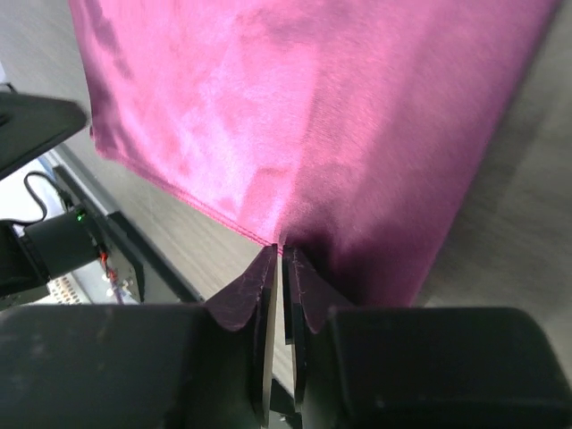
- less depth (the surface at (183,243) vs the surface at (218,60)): The surface at (218,60)
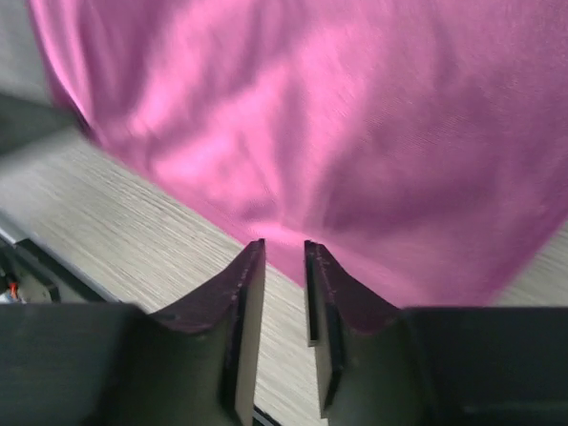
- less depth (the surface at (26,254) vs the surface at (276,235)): The surface at (276,235)
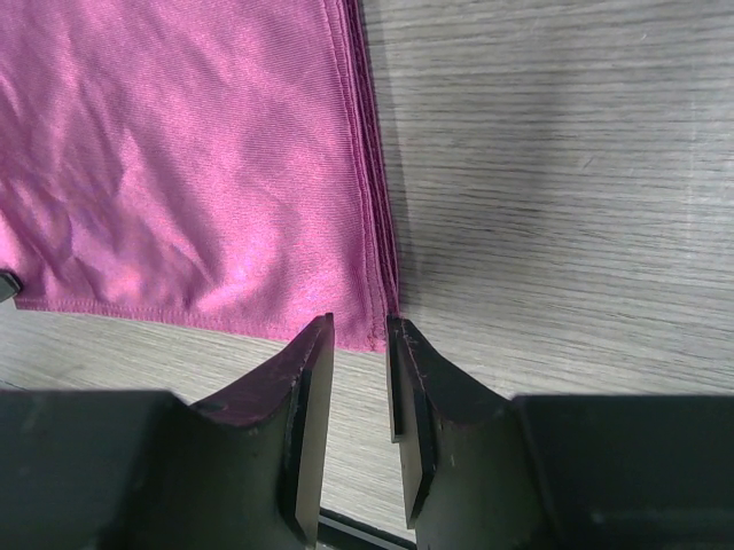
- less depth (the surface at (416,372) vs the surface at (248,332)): The surface at (416,372)
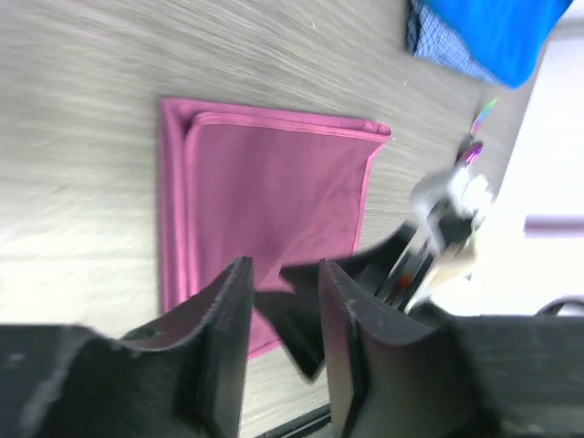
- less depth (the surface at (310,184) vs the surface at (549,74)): The surface at (310,184)
